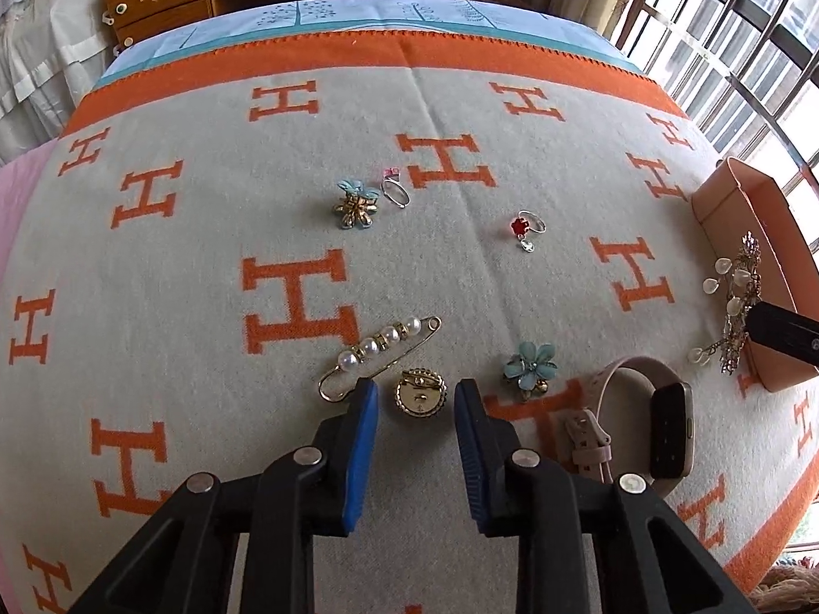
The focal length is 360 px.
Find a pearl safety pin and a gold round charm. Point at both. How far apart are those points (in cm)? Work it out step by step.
Pearl safety pin: at (398, 333), depth ≈ 13.9 cm
Gold round charm: at (420, 390), depth ≈ 13.0 cm
Difference in the image plane ≈ 2.2 cm
Depth difference = 13.9 − 13.0 = 0.9 cm
Straight-line distance = √(difference in the image plane² + depth difference²) = √(2.2² + 0.9²) = 2.4 cm
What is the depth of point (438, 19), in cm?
28.9
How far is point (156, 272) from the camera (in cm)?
13.9
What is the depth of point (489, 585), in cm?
10.1
